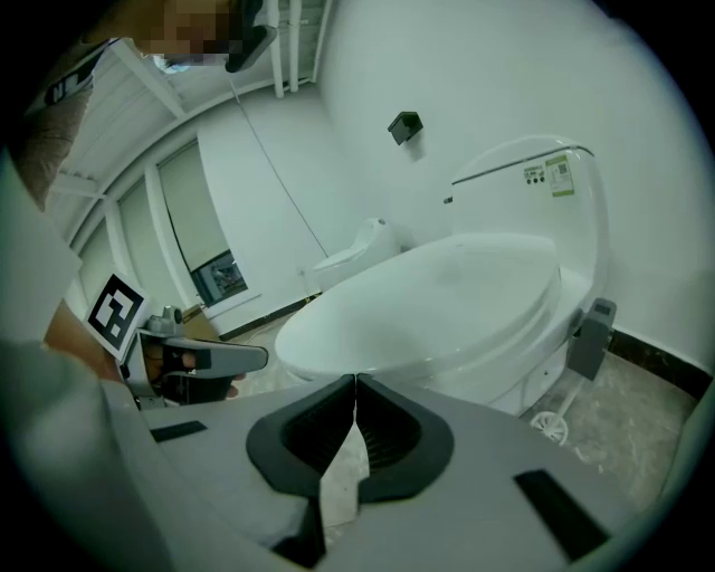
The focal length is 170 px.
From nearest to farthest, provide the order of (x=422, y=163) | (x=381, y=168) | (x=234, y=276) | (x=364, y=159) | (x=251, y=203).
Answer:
(x=422, y=163)
(x=381, y=168)
(x=364, y=159)
(x=251, y=203)
(x=234, y=276)

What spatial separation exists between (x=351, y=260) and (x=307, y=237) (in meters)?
0.881

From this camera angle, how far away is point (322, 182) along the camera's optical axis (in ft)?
5.393

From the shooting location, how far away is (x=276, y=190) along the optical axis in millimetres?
1549

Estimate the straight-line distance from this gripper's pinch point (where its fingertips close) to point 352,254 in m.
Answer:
1.031

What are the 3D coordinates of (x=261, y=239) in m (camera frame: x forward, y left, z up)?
(1.602, 0.998, 0.480)

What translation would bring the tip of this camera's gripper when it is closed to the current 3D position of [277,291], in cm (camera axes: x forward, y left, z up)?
(163.7, 86.3, -0.8)

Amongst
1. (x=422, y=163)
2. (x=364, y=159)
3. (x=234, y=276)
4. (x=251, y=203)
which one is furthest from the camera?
(x=234, y=276)

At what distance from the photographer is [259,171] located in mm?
1462

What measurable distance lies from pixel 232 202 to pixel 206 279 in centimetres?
97.5

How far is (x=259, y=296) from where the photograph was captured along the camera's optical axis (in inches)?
67.05

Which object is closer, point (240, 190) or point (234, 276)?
point (240, 190)

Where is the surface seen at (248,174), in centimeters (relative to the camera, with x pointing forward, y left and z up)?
(143.7, 116.7, 118.9)

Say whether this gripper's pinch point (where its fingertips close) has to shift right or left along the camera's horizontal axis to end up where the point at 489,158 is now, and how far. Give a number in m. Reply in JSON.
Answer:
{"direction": "right", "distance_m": 0.329}

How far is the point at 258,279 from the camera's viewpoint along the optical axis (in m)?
1.667

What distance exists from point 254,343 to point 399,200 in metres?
1.873

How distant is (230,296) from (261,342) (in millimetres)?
653

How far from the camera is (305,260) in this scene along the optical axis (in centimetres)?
175.7

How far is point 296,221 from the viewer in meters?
1.661

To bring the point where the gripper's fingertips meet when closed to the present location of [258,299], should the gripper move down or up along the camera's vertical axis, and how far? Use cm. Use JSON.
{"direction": "down", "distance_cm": 10.8}

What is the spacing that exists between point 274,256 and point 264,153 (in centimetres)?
117.1

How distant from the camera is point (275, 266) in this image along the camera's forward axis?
5.539 feet

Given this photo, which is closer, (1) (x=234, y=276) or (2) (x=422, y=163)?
(2) (x=422, y=163)

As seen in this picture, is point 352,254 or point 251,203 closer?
point 352,254

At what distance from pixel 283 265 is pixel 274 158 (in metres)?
1.201

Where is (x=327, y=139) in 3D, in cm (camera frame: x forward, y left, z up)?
(155.8, 33.5, 167.2)

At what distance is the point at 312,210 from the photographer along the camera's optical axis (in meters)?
1.677
